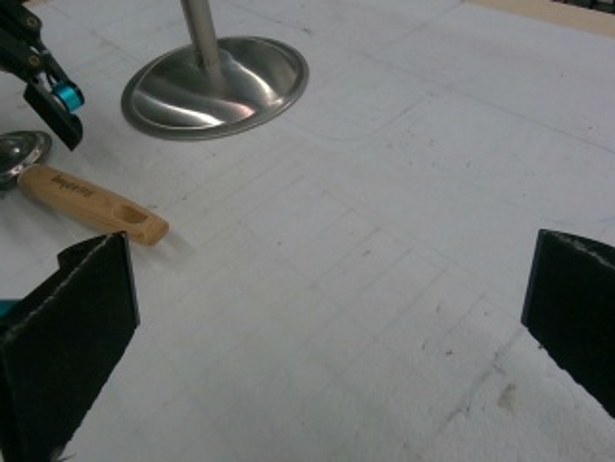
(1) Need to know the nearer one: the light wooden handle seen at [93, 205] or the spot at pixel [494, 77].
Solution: the light wooden handle seen at [93, 205]
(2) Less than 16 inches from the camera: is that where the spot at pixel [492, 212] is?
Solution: yep
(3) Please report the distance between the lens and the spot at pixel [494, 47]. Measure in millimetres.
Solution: It's roughly 330 millimetres from the lens.
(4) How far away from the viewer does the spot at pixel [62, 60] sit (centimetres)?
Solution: Estimated at 37.4 centimetres.
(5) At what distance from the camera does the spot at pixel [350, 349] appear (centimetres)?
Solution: 17.6 centimetres or so.
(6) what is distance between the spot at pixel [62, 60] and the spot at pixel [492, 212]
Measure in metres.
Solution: ~0.388 metres
